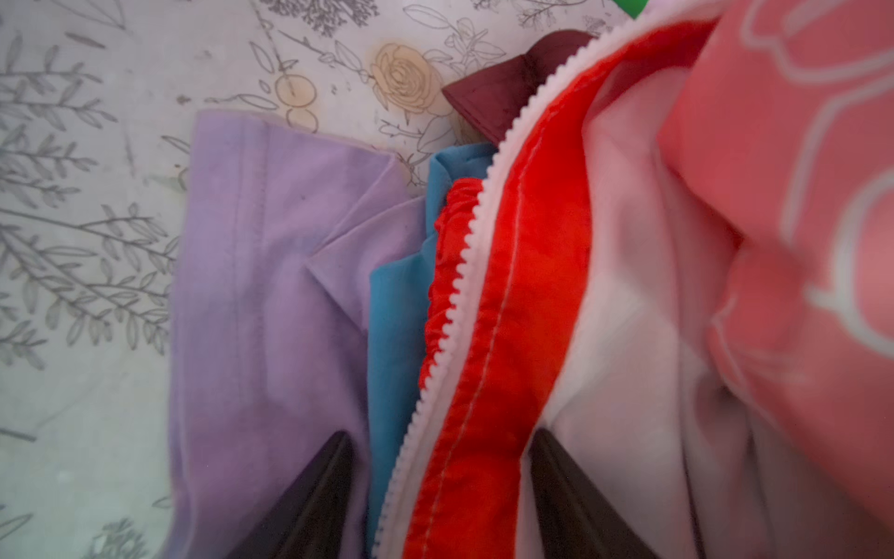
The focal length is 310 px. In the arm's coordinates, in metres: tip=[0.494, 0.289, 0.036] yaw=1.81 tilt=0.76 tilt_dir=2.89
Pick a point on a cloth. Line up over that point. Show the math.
Cloth: pixel (302, 212)
Going straight down, the gripper lands at: (438, 451)
Offset right in the picture ≈ -0.042 m
Offset up in the picture ≈ 0.070 m
Picture right, in the arm's axes = (cos(yaw), sin(yaw)) = (cos(1.81), sin(1.81)) = (-0.237, 0.972)
Picture up, in the arm's axes = (-sin(yaw), cos(yaw)) = (-0.972, -0.237)
Move = offset right × picture right + offset up × picture up = -0.042 × (-0.237, 0.972) + 0.070 × (-0.972, -0.237) = (-0.058, -0.057) m
New position = tip + move = (0.494, 0.289) + (-0.058, -0.057) = (0.436, 0.232) m
Length of the move = √((-0.058)² + (-0.057)²) = 0.081 m
Lined up already (within 0.02 m)? 0.081 ≥ 0.02, so no
